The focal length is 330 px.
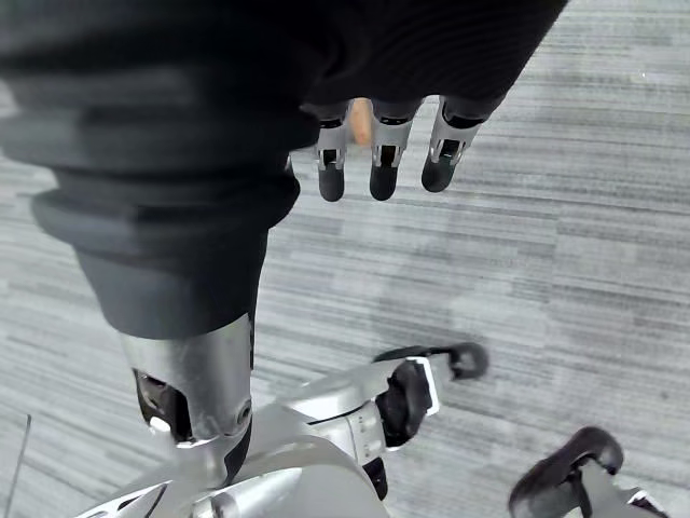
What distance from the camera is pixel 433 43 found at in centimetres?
6.3

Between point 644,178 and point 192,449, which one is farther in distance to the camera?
point 644,178

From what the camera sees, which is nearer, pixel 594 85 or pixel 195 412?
pixel 195 412

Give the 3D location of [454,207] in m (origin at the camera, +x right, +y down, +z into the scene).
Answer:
(0.215, -0.115, 0.594)

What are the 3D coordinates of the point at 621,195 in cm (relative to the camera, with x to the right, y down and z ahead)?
(47.2, -12.4, 53.3)

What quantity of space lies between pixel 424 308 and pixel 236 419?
523mm

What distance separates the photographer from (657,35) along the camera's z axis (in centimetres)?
56.6

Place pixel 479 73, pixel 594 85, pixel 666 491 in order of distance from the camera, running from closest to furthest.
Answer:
pixel 479 73 < pixel 666 491 < pixel 594 85

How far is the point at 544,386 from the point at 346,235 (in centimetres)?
42.0

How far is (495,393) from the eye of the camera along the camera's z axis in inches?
20.87

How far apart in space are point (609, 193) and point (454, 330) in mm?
344

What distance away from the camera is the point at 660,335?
487 mm

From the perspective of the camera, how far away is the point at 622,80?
56.7 cm

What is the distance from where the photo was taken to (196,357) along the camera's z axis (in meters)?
0.069

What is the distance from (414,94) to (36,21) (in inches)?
2.86

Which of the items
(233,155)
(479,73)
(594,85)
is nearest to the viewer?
(233,155)

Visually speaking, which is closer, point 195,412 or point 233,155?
point 233,155

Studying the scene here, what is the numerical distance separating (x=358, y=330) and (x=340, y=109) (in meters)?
0.503

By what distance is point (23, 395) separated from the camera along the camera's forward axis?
77.0 centimetres

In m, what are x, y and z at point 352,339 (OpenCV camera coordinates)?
(0.028, 0.127, 0.598)

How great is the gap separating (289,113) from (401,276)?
556 millimetres

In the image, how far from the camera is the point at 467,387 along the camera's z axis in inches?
21.29

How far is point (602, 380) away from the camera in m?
0.496
